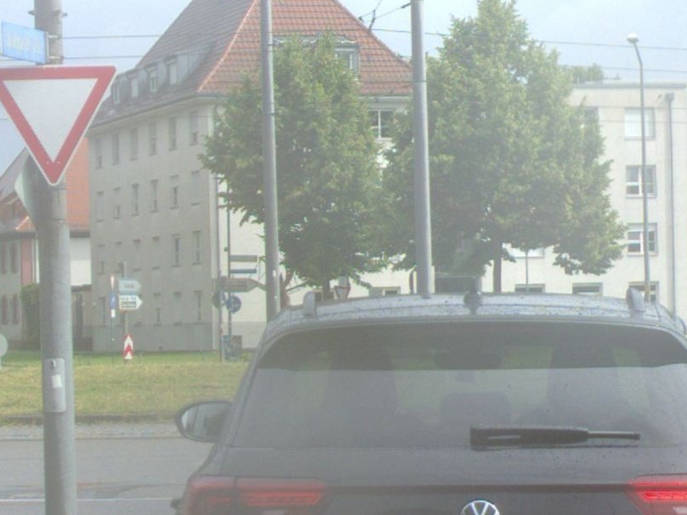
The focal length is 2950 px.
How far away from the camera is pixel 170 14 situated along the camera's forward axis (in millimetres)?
18089

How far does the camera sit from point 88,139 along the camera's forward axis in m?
18.2

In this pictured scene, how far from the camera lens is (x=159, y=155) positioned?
1812 centimetres

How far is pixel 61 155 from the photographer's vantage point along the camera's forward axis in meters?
18.1

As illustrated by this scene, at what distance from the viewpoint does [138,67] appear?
18144mm

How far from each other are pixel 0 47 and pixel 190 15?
46.6 inches

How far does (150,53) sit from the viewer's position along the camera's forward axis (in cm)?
1808

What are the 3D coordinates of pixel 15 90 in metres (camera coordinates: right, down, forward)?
(-2.01, -1.01, 18.10)

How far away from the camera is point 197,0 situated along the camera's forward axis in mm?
18105

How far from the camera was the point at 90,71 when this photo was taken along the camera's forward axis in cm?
1816

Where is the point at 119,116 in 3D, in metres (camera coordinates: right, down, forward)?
(-1.37, -0.86, 18.15)

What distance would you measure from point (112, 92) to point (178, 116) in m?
0.44

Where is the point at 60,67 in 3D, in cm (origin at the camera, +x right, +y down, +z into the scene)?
(-173, -116, 1808)

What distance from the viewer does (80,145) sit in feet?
59.4

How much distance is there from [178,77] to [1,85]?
1081 mm
